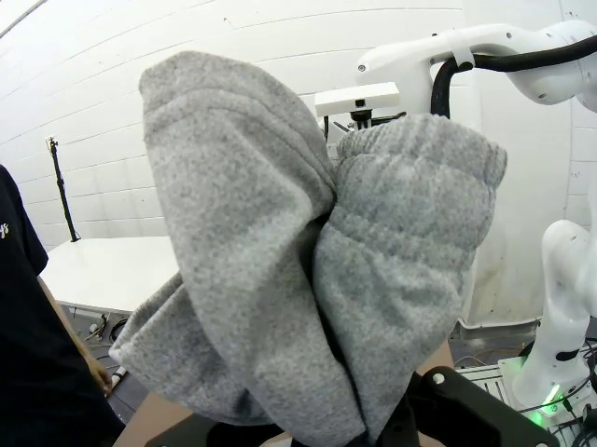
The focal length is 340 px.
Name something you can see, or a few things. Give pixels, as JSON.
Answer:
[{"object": "gathered grey cloth", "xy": [307, 280]}]

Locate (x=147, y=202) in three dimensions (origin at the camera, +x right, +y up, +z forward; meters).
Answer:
(-0.890, 0.146, 1.869)

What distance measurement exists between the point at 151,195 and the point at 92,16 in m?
1.22

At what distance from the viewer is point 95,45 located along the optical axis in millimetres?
1558

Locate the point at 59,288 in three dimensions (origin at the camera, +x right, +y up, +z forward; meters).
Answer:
(-0.923, -0.237, 1.063)

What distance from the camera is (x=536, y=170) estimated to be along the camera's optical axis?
1.39 meters

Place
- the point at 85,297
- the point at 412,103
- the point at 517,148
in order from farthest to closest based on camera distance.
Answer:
the point at 517,148
the point at 85,297
the point at 412,103

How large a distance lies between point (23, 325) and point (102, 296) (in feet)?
2.06

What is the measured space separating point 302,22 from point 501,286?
5.702ft

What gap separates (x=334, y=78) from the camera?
150.7 centimetres

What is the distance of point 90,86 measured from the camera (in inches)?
65.51

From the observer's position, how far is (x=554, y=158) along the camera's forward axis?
1.34 m

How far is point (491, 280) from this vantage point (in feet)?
5.35

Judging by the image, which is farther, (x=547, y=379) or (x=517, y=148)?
(x=517, y=148)

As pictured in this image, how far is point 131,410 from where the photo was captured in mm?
1538

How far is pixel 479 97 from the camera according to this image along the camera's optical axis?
133.4cm

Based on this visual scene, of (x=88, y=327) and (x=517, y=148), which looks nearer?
(x=517, y=148)

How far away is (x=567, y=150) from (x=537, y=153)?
0.21m
